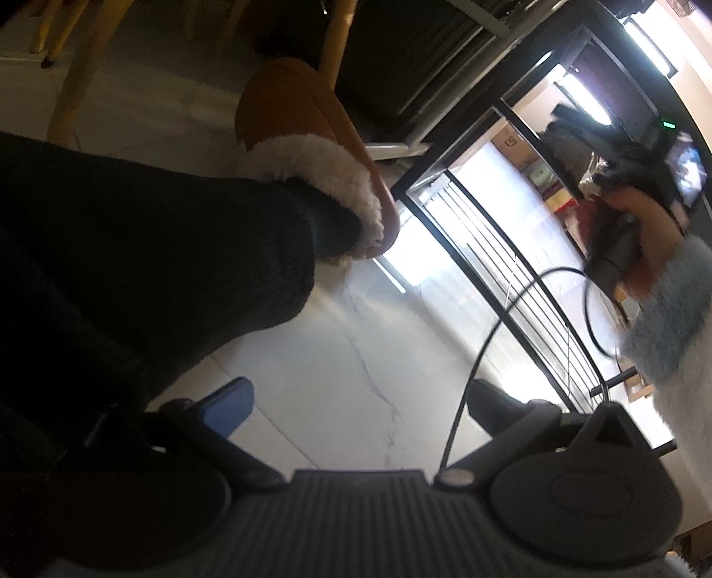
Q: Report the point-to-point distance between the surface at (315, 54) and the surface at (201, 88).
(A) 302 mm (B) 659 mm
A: A
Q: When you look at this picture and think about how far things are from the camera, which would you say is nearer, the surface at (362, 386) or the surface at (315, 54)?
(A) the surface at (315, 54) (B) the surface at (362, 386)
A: B
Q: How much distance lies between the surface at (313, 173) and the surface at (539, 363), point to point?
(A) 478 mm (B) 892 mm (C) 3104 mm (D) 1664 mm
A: A
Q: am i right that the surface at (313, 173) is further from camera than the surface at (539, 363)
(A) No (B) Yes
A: A
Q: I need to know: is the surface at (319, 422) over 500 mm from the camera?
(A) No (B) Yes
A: A
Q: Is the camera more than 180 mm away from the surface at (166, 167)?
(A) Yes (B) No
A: A
